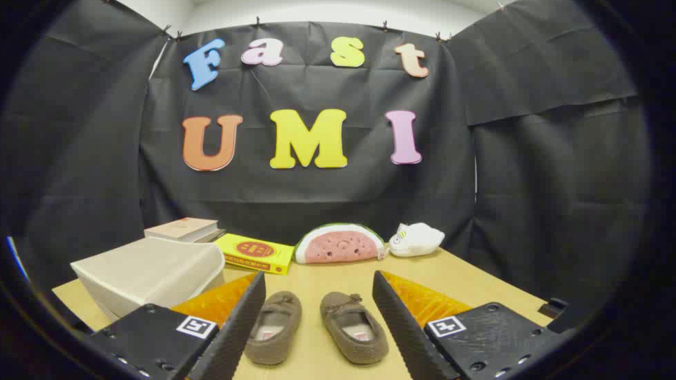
Input: So how long's the watermelon plush at (339, 244)?
A: 279 millimeters
B: 132 millimeters
C: 29 millimeters
D: 62 millimeters
Output: A
